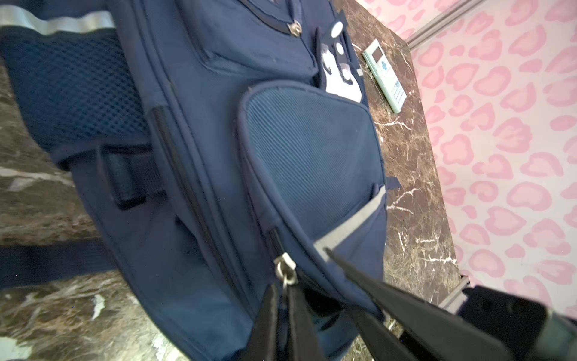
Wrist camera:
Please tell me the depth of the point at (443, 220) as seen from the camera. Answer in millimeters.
574 mm
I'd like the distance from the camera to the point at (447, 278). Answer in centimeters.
52.1 cm
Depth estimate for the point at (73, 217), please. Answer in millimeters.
152 mm
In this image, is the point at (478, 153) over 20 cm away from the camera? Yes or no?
yes
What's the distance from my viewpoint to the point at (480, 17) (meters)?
0.586 m
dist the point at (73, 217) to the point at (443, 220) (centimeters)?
75.3 cm
